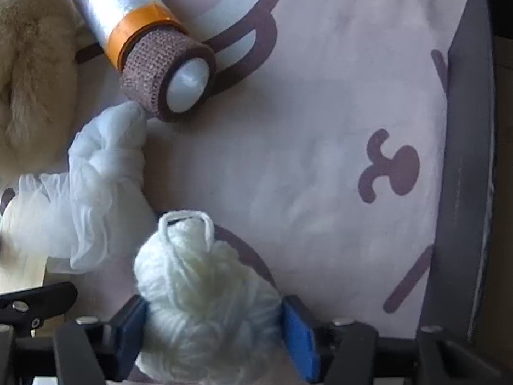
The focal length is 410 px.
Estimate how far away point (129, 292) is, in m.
0.203
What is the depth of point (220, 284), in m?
0.125
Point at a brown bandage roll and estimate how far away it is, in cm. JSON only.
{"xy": [162, 52], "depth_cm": 18.0}
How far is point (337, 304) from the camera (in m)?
0.174
